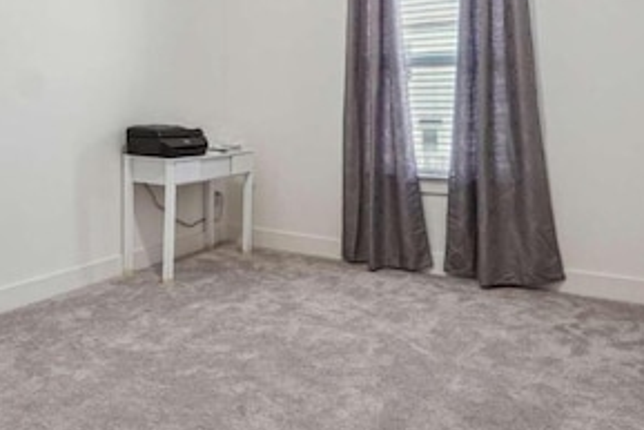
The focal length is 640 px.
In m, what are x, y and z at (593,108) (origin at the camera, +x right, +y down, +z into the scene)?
(1.33, -0.56, 3.38)

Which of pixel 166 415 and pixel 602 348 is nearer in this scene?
pixel 166 415

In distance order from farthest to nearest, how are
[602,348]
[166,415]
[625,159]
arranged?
1. [625,159]
2. [602,348]
3. [166,415]

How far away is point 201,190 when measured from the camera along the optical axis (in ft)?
13.7

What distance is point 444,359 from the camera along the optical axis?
2.62 meters

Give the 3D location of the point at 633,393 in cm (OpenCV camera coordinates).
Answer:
(100, 56, 239)

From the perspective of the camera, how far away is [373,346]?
2.72 m

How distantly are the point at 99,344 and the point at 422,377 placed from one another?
49.1 inches

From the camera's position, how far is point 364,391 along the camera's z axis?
2302mm

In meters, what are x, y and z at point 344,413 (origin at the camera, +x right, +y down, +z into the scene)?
(0.05, 0.60, 2.13)

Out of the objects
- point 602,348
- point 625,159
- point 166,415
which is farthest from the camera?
point 625,159

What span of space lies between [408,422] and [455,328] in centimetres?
93

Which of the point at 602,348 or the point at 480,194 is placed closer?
the point at 602,348

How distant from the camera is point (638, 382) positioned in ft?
8.15

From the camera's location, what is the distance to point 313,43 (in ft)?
13.1

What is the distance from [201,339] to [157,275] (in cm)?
107

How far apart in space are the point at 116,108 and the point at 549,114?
2317mm

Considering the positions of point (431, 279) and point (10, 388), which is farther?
point (431, 279)

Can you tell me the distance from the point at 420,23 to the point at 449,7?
0.18 meters

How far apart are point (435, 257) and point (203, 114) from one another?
1.70m

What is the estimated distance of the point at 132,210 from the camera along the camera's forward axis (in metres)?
3.58

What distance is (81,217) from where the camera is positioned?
3294 millimetres

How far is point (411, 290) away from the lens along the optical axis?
3512 mm
